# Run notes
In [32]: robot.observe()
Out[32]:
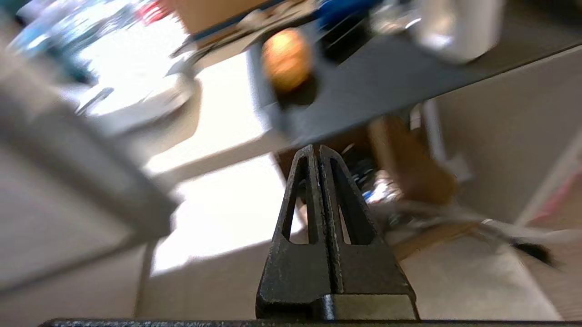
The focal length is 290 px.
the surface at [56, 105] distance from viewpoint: 11.9 inches.
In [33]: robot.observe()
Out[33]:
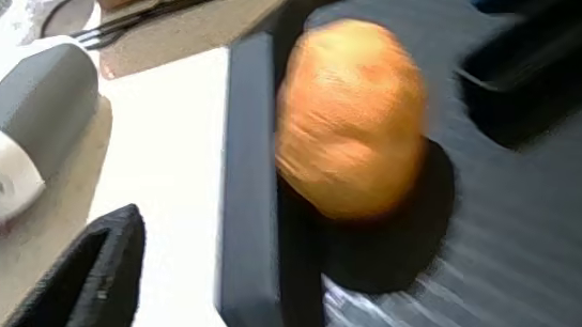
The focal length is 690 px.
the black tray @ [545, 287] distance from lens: 9.9 inches.
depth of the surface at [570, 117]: 12.2 inches.
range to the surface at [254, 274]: 10.5 inches.
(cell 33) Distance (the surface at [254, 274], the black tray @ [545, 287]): 4.3 inches.
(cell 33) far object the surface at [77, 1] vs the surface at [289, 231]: The surface at [77, 1].
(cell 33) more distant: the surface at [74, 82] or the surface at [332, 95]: The surface at [74, 82].
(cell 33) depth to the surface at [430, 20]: 15.3 inches.
